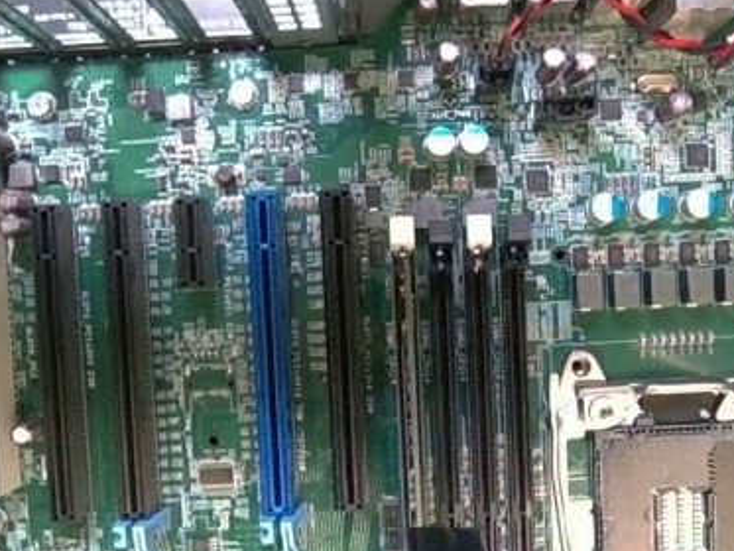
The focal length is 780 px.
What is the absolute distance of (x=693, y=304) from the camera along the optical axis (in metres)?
0.216

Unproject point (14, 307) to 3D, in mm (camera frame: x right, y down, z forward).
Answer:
(-103, 10, 227)

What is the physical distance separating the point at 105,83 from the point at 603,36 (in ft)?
0.472

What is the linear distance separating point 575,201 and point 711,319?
0.052 meters

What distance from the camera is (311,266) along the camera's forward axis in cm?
22.6

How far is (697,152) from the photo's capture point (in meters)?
0.222

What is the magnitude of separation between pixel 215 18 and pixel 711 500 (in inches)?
7.57

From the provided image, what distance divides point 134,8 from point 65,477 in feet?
0.420

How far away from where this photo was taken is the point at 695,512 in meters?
0.217

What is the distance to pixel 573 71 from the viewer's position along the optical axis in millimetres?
216

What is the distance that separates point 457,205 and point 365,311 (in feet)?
0.133

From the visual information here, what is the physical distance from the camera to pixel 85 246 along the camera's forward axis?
0.228 m

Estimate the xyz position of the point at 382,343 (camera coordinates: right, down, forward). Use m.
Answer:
(0.005, 0.020, 0.223)

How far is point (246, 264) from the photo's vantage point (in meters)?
0.226

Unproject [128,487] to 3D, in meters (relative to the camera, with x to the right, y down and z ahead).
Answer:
(-0.067, 0.060, 0.216)

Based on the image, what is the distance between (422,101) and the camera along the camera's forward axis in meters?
0.226

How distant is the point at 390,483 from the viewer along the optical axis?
0.729ft

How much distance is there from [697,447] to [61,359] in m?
0.185
